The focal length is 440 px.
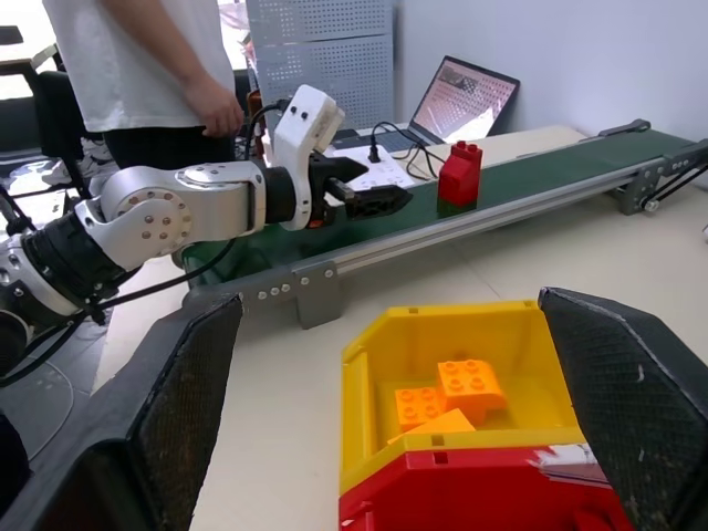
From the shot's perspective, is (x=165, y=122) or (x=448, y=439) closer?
(x=448, y=439)

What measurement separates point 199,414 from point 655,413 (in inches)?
2.85

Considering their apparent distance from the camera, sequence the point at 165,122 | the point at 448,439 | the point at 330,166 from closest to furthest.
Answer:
the point at 448,439 → the point at 330,166 → the point at 165,122

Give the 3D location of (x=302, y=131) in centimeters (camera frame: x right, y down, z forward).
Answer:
(-3.8, -11.4, 37.1)

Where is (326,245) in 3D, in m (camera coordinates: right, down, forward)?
(-0.020, -0.020, 0.428)

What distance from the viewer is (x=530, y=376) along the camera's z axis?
349mm

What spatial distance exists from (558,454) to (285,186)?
0.915 ft

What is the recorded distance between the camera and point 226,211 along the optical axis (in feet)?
1.150

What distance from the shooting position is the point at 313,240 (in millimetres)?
433

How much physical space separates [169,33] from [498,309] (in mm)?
799

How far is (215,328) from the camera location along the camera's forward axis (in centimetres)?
8.3

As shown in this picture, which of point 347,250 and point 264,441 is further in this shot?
point 347,250

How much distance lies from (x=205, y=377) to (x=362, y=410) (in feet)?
0.753

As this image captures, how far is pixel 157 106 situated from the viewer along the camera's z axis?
34.21 inches

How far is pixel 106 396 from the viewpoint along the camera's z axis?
6.1 cm

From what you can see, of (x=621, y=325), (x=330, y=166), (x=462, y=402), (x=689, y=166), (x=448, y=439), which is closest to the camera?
(x=621, y=325)

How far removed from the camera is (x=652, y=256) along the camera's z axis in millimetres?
488

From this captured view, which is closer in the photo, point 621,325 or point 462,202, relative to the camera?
point 621,325

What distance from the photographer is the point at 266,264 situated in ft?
1.332

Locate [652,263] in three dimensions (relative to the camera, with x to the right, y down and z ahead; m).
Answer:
(0.337, -0.002, 0.478)

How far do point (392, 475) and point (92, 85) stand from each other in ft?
3.005

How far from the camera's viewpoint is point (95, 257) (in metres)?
0.310

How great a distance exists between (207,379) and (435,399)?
277mm
